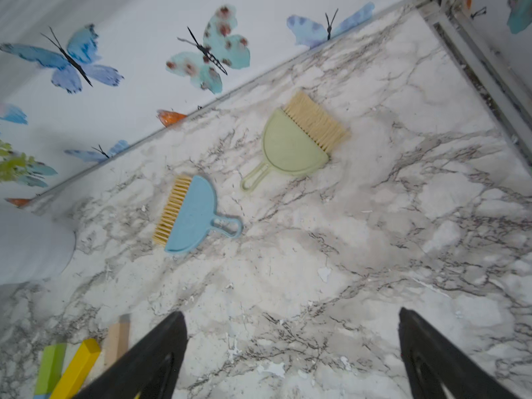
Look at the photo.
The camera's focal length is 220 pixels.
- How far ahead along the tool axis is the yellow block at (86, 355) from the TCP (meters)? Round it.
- approx. 0.13 m
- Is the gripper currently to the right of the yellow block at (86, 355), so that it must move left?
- yes
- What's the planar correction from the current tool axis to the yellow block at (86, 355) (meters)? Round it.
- left 0.29 m, down 0.25 m
